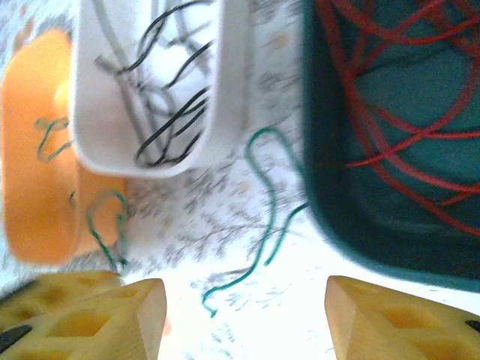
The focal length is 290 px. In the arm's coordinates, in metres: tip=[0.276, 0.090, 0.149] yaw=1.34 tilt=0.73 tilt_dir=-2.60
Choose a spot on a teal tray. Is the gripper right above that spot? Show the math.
Teal tray: pixel (372, 224)
Going straight down, the gripper lands at: (344, 237)
Offset right in the picture ≈ 0.019 m
Offset up in the picture ≈ 0.011 m
Picture right, in the arm's axes = (cos(yaw), sin(yaw)) = (cos(1.34), sin(1.34)) = (0.229, 0.973)
Picture up, in the arm's axes = (-sin(yaw), cos(yaw)) = (-0.973, 0.229)
Move = offset right * picture right + offset up * picture up = 0.019 * (0.229, 0.973) + 0.011 * (-0.973, 0.229) = (-0.006, 0.021) m
New position = tip + move = (0.276, 0.090) + (-0.006, 0.021) = (0.270, 0.111) m
Length of the move = sqrt((-0.006)^2 + 0.021^2) = 0.022 m
Lined up (within 0.02 m)? 0.022 >= 0.02, so no
